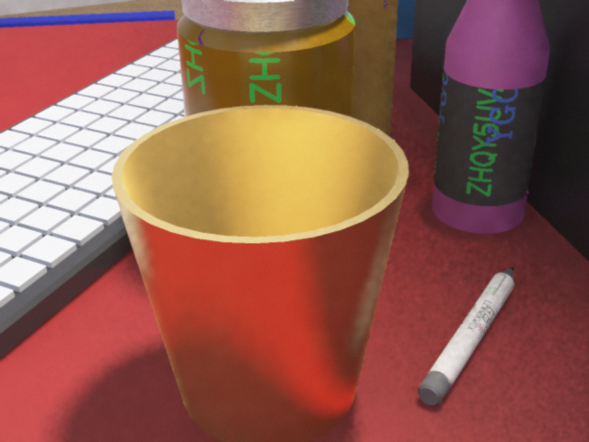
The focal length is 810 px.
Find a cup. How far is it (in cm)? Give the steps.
Position in the image: (263, 298)
Opposite edges: (141, 273), (384, 273)
Size in the image = 384 - 141 = 243 px
True size ≈ 7.4 cm
Distance from the camera = focal length * true size / size in the image = 810 * 7.4 / 243 = 24.7 cm
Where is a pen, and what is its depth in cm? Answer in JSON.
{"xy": [466, 339], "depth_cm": 30.4}
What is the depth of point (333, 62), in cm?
31.5
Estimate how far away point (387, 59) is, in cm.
39.9
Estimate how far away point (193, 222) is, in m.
0.291
